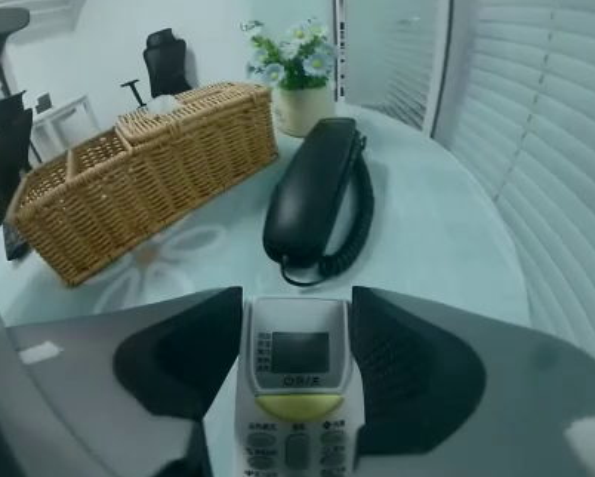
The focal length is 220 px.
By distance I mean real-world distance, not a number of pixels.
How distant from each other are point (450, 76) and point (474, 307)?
0.33 metres

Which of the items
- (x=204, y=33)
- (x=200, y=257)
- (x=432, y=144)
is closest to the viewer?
(x=200, y=257)

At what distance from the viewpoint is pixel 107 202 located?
167 mm

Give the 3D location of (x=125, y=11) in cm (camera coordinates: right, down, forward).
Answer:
(-196.6, -231.7, 125.7)

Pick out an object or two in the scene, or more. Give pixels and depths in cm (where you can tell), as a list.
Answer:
- black telephone (316, 194): 17.5 cm
- white remote control (296, 406)

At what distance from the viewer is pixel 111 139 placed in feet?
0.74

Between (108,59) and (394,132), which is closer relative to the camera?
(394,132)

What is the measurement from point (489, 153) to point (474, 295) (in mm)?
221

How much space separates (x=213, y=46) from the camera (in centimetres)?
165.3

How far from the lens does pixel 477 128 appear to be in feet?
0.81

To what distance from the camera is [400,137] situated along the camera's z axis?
31.9 cm

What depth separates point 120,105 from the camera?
7.098ft

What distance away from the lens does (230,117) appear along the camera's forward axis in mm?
212

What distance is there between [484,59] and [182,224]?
1.451ft

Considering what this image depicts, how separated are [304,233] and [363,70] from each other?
0.94 m

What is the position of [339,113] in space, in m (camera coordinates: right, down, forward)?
(0.087, -0.250, 0.399)

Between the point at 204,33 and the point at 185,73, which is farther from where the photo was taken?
the point at 185,73

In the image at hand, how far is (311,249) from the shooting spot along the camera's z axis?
0.17 metres
